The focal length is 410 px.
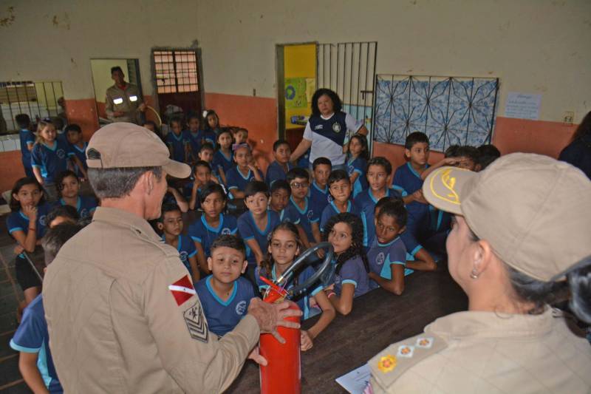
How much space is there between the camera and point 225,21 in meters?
7.87

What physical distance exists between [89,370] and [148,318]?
0.23 m

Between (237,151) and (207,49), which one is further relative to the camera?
(207,49)

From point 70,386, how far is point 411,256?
2329mm

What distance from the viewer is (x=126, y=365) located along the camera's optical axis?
44.8 inches

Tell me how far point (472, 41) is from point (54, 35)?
639 cm

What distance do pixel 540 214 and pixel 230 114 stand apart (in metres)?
7.91

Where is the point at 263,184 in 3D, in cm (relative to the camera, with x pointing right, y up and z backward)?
(-27, 11, -346)

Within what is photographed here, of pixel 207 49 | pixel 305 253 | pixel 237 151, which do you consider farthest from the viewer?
pixel 207 49

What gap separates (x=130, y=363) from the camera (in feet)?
3.72

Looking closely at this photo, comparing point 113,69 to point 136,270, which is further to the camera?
point 113,69

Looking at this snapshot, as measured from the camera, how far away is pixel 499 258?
2.68 feet

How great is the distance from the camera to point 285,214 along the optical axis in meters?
3.62

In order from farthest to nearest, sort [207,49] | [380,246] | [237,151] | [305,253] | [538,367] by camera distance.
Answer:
[207,49], [237,151], [380,246], [305,253], [538,367]

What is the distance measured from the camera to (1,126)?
20.9 ft

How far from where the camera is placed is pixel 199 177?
4.59 m

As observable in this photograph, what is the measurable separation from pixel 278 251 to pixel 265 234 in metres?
0.90

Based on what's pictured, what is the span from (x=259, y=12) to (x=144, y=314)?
275 inches

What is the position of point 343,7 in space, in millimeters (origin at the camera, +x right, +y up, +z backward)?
(679, 2652, -5719)

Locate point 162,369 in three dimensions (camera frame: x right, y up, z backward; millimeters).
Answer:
(-382, -496, -1176)

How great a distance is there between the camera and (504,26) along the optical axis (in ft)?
13.8

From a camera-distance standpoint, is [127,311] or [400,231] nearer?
[127,311]

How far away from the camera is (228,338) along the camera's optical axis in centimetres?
129
